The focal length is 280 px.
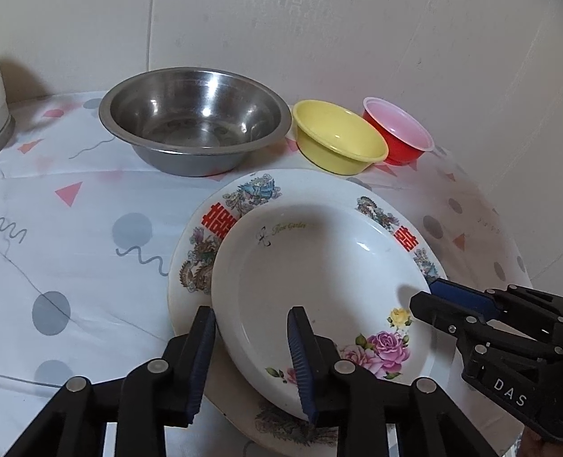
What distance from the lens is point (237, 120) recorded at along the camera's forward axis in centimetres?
27.7

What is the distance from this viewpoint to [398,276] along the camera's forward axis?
7.61 inches

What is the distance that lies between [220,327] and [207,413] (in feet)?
0.18

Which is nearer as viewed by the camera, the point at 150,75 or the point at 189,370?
the point at 189,370

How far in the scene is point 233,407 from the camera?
10.1 centimetres

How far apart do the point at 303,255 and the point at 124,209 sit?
0.459 feet

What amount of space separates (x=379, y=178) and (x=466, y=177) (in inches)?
10.52

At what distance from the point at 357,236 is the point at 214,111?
198 mm

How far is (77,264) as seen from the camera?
0.487 ft

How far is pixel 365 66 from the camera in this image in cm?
37.9

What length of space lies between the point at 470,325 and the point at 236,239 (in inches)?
5.71

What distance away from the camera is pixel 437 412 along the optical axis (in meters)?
0.05

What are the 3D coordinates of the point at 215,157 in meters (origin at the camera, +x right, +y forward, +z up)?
(-0.049, 0.199, 0.054)

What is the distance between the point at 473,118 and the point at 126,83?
0.71 meters

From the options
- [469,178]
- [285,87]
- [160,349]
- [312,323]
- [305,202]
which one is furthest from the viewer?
[469,178]

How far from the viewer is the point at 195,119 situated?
0.896 ft

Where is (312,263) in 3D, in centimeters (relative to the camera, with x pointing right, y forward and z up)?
(2.2, 19.1, -2.4)

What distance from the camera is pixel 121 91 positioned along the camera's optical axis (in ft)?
0.68

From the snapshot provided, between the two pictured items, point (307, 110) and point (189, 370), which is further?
point (307, 110)

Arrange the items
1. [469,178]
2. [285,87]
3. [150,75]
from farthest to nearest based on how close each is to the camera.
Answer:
1. [469,178]
2. [285,87]
3. [150,75]

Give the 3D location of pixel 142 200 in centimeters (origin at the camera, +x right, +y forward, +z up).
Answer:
(-10.9, 19.7, 2.3)

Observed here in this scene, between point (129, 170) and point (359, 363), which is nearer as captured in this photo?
point (359, 363)

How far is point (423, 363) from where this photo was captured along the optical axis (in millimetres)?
149
